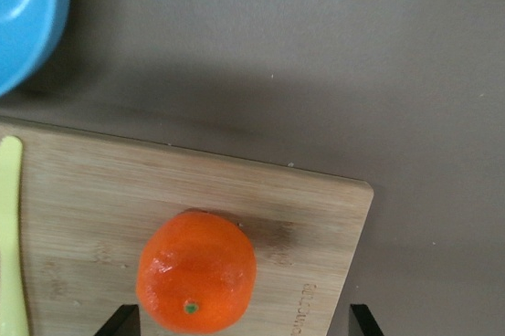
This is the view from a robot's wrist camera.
(1) If the wooden cutting board near (99,193) were picked up and set down at the orange near (196,274), which way would it have moved across the image: left or right?
Solution: Right.
(2) Is the orange near (196,274) narrow enough to go between the gripper's fingers at their full opening of 30 millimetres? Write 1 for yes and 0 for no.
Solution: 0
(3) Judging by the image, which way, down or up, should the wooden cutting board near (99,193) go to reach the orange near (196,274)?
Solution: Down.
